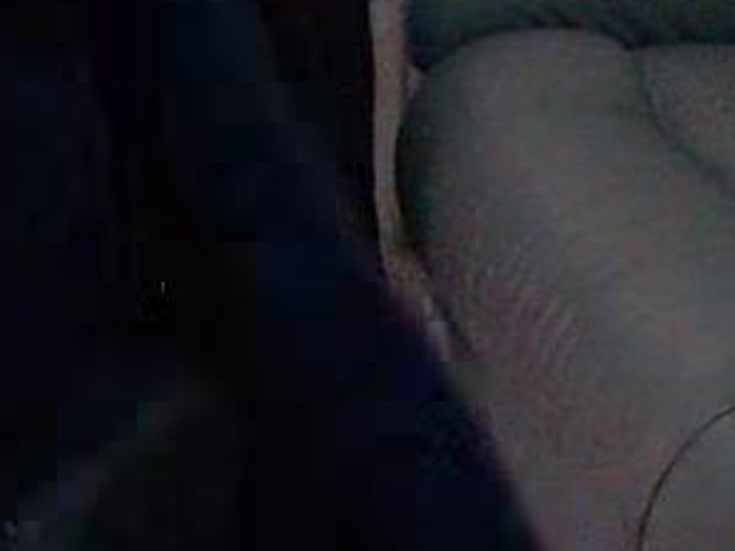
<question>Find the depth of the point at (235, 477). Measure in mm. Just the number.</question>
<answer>102</answer>
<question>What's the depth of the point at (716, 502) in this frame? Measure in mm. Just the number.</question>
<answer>505</answer>
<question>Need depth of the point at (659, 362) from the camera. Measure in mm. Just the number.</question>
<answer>577</answer>
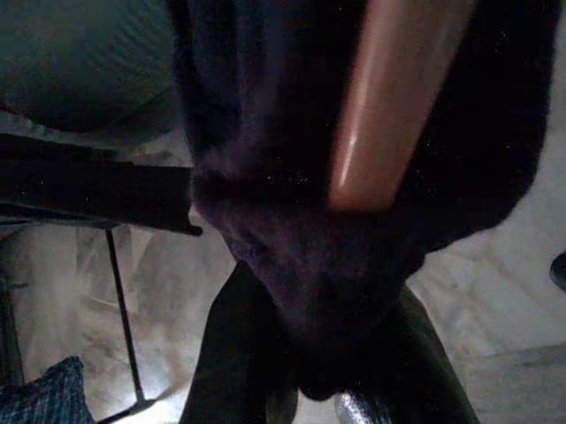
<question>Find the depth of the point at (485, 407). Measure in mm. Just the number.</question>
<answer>564</answer>
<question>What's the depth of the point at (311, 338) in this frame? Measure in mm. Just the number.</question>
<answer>58</answer>
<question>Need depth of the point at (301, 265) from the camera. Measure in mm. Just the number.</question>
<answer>53</answer>
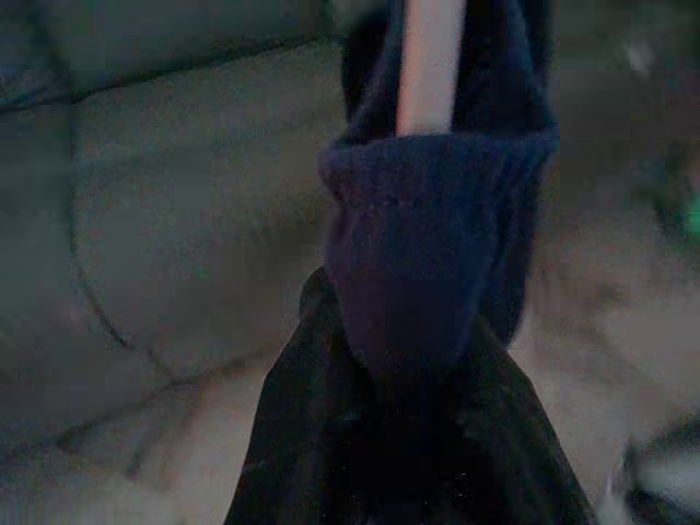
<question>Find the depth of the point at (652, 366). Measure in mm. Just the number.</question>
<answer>799</answer>
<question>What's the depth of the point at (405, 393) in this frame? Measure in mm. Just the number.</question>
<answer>61</answer>
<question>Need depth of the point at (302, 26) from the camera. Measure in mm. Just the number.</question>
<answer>804</answer>
